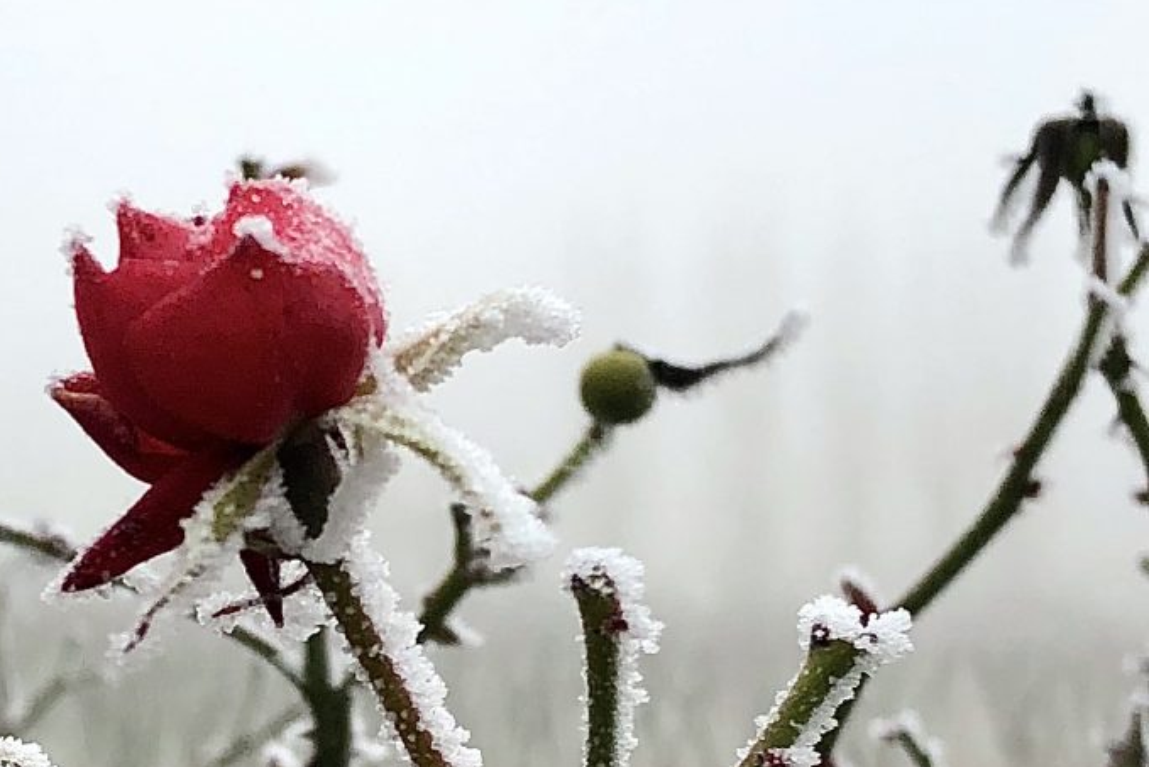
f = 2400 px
The span of the red rose at (212,349) from edge to edge is 43 mm.
The span of the red rose at (212,349) along its longest direction is 67 mm.
The depth of the red rose at (212,349) is 345 mm.
